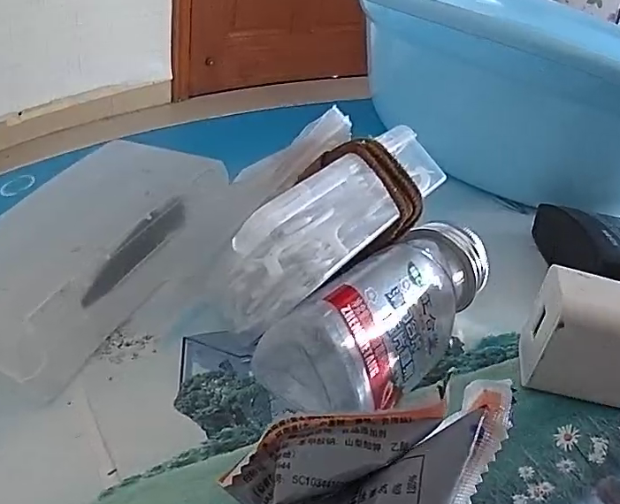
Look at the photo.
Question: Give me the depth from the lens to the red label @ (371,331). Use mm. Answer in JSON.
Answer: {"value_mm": 133}

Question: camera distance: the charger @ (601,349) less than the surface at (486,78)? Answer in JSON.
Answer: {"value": true}

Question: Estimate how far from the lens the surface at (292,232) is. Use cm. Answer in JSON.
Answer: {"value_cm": 14.2}

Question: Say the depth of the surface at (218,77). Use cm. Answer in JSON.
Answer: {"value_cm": 173.1}

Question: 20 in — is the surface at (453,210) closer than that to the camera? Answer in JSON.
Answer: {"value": true}

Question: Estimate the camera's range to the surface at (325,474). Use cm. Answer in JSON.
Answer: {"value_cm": 10.5}

